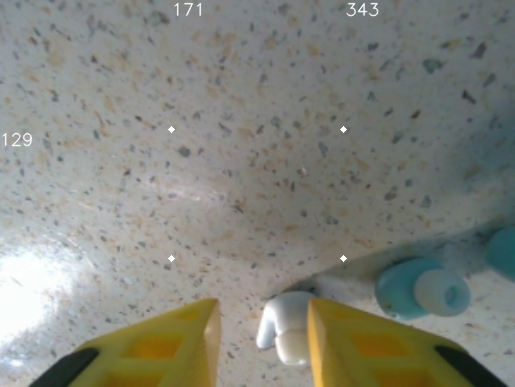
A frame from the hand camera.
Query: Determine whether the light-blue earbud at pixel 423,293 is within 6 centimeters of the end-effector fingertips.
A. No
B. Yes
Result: B
